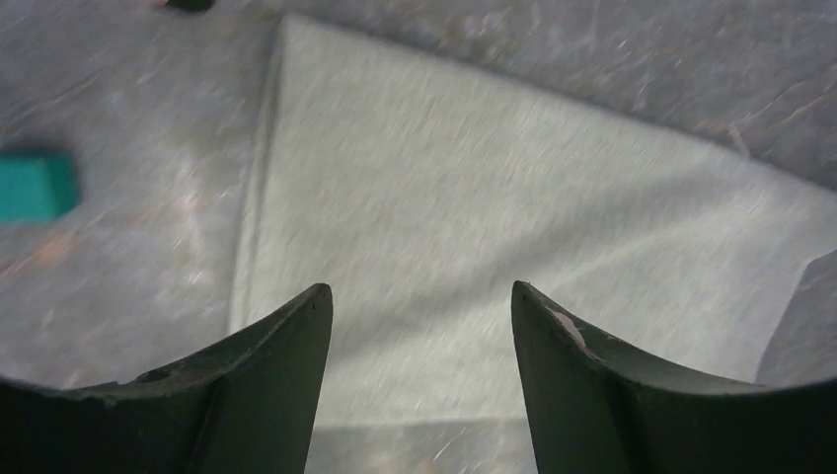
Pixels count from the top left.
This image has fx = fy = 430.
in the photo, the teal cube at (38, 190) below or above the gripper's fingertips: above
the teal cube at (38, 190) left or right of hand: left
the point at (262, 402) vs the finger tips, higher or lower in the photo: lower
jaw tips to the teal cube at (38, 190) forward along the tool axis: 4.8 cm
